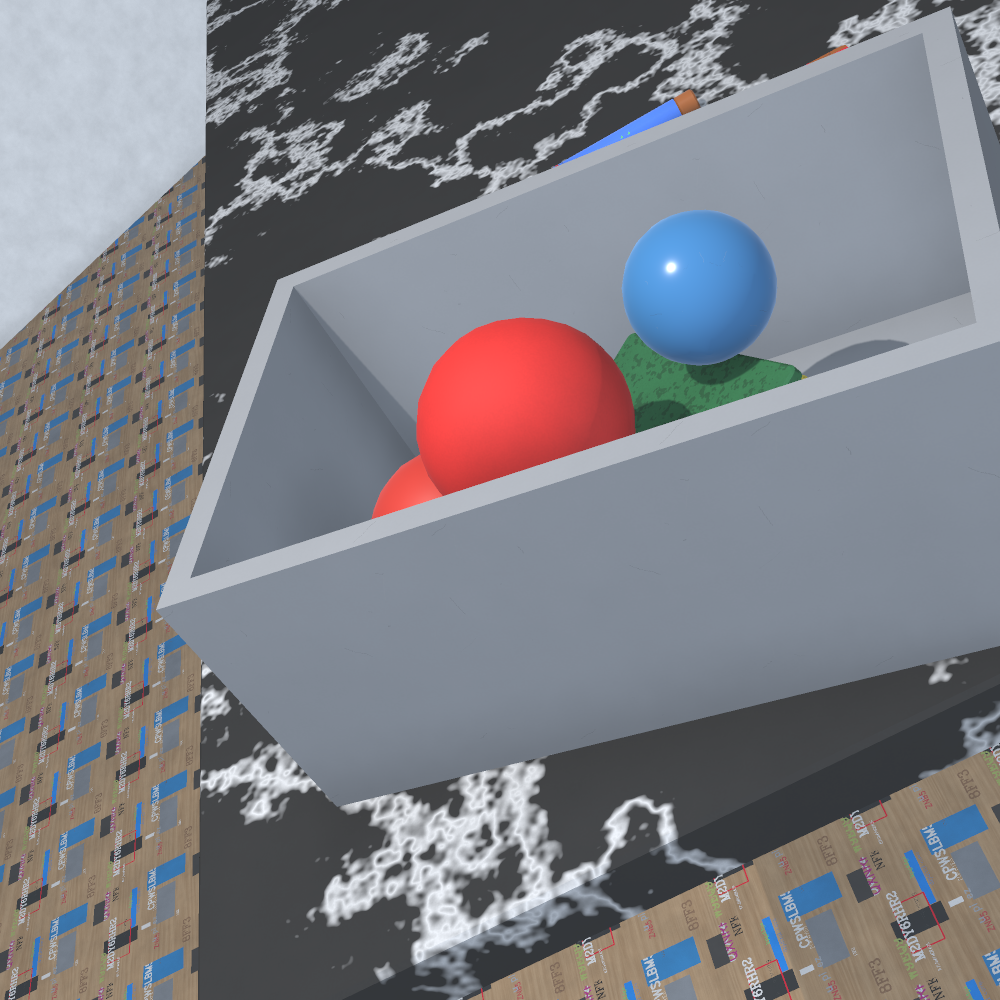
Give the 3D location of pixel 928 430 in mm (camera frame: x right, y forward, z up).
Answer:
(124, 457, 20)

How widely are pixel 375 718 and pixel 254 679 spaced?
0.152 ft

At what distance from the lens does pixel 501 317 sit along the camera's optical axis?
68.1 cm

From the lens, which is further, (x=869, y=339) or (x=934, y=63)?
(x=869, y=339)

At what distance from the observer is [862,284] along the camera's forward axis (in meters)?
0.649

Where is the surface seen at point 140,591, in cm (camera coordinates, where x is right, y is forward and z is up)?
(-61.4, 268.9, -15.6)

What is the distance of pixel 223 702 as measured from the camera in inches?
27.63

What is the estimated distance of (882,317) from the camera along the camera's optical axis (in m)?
0.659

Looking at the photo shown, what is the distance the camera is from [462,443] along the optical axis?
53.9 cm

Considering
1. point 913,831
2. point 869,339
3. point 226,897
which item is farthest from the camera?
point 913,831

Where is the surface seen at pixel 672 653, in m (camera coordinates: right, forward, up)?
(0.059, 0.535, -0.052)

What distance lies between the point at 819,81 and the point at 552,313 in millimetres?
151

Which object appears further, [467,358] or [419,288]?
[419,288]

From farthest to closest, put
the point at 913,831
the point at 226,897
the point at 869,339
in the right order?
the point at 913,831 > the point at 869,339 > the point at 226,897

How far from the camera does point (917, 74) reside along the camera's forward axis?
58.4 centimetres

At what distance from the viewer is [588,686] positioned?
0.551 metres

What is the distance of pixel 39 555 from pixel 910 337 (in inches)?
100.13

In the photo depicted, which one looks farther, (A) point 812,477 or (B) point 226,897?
(B) point 226,897

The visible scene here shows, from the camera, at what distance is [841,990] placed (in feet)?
4.987

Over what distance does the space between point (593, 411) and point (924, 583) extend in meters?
0.123

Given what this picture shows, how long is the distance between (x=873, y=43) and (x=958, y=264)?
0.102m

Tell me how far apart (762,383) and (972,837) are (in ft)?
3.731

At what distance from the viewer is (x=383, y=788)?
60.5 cm
